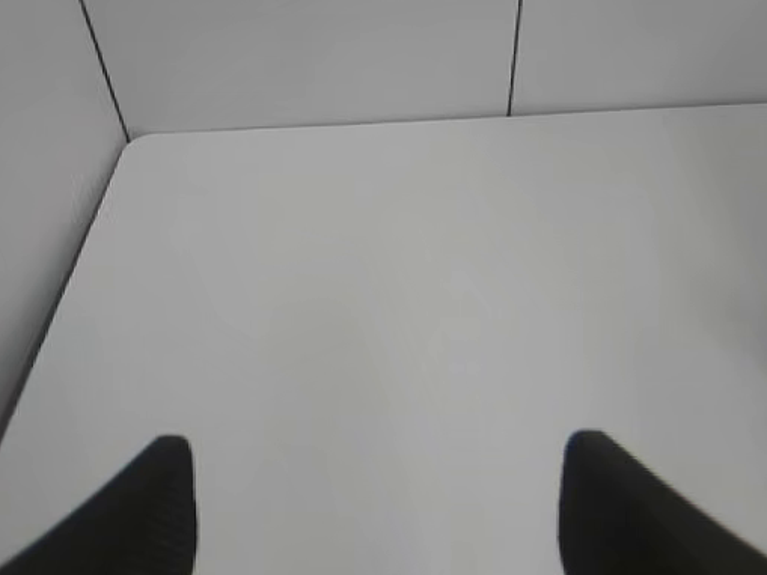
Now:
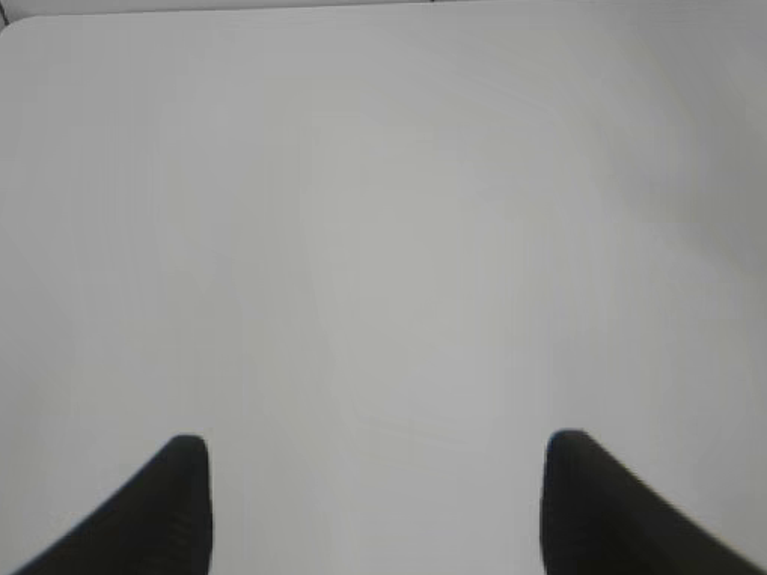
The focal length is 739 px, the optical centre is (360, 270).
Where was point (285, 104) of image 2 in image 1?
[373, 215]
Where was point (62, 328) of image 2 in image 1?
[178, 423]
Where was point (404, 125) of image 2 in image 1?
[482, 236]
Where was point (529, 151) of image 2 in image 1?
[600, 263]
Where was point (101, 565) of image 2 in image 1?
on the gripper
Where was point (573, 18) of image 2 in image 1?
[642, 133]
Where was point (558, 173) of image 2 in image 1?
[628, 286]
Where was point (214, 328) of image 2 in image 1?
[310, 428]
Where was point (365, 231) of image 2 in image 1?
[446, 338]
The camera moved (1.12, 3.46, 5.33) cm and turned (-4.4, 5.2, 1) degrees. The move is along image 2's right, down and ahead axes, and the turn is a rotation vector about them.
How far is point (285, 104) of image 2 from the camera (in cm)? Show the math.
Same point in image 1: (373, 215)
Lens distortion: small
With the camera's turn undone = (373, 215) rotated by (4.4, -5.2, -1) degrees = (304, 158)
Parallax in y = 158 - 104 = 54 px
Pixels from centre = 158 - 270 = -112 px
Depth = (focal length * move down - pixels from centre * move ahead) / parallax = (739 * 3.46 - (-112) * 5.33) / 54 = (2556.94 - (-596.96)) / 54 = 3153.9 / 54 = 58.4 cm
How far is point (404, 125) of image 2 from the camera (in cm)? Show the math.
Same point in image 1: (482, 236)
Lens distortion: small
With the camera's turn undone = (482, 236) rotated by (4.4, -5.2, -1) degrees = (413, 178)
Parallax in y = 178 - 125 = 53 px
Pixels from centre = 178 - 270 = -92 px
Depth = (focal length * move down - pixels from centre * move ahead) / parallax = (739 * 3.46 - (-92) * 5.33) / 53 = (2556.94 - (-490.36)) / 53 = 3047.3 / 53 = 57.5 cm
